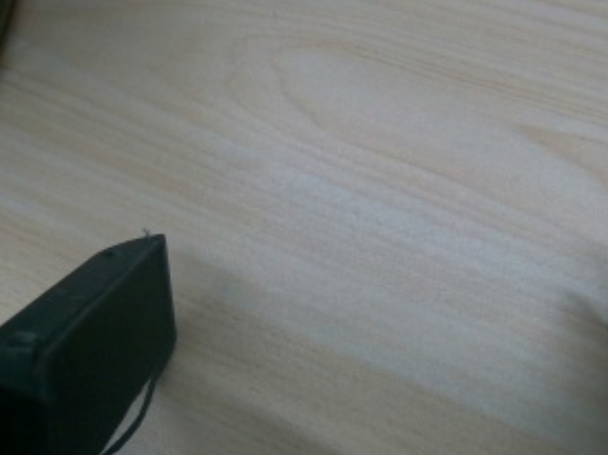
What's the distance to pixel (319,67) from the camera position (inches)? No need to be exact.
5
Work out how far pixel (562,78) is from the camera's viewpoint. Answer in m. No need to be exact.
0.12
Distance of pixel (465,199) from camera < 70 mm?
no
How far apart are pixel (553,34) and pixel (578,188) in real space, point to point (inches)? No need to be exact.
2
